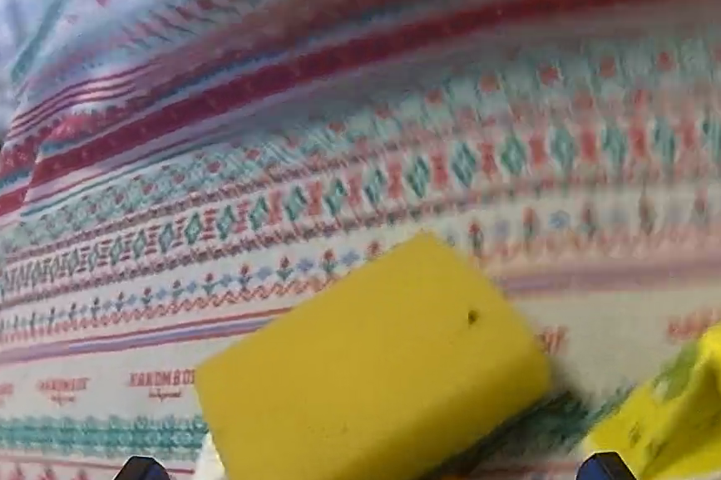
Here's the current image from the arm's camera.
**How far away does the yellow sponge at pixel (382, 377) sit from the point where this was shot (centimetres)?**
I'd say 15.9cm.

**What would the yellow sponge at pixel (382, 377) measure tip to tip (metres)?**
Somewhere around 0.086m.

